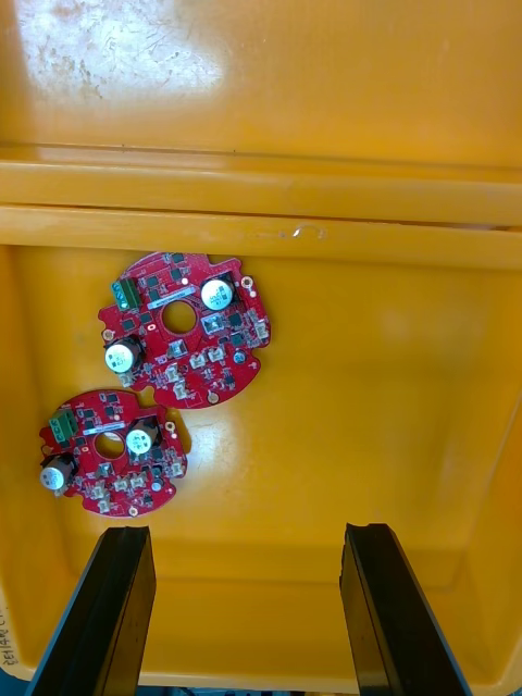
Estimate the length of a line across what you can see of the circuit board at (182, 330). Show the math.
Real size ≈ 9.2 cm
Opposite edges: (106, 326), (269, 335)
Size in pixels = √((269 - 106)² + (335 - 326)²) = 163 px
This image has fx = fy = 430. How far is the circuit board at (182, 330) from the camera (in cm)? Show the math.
Depth = focal length × real size / size in pixels = 430 × 9.2 / 163 = 24.3 cm
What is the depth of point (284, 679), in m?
0.273
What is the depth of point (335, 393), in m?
0.263
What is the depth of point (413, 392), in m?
0.262
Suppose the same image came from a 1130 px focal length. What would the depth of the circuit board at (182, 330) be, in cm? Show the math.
Depth = focal length × real size / size in pixels = 1130 × 9.2 / 163 = 63.8 cm
